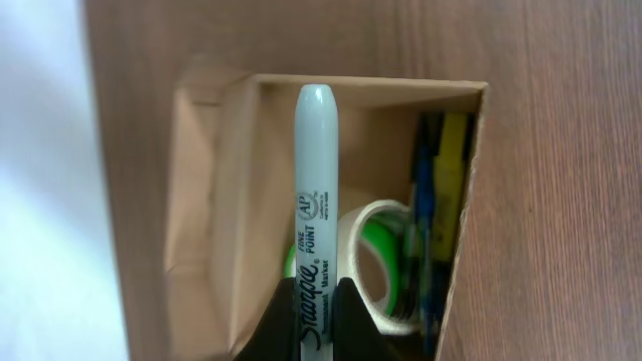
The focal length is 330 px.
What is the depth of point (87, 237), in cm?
40.9
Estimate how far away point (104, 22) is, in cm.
39.9
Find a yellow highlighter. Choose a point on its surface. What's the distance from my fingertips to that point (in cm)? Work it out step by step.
Where the fingertips would meet: pixel (318, 296), depth ≈ 9.5 cm
Yellow highlighter: pixel (448, 165), depth ≈ 23.1 cm
Forward = object depth − fingertip depth = 23.1 − 9.5 = 13.6 cm
Right of the fingertips ≈ 9.1 cm
Down from the fingertips ≈ -4.5 cm
Straight-line distance = √(forward² + right² + down²) = √(13.6² + 9.1² + (-4.5)²) = 17.0 cm
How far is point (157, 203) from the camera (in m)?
0.388
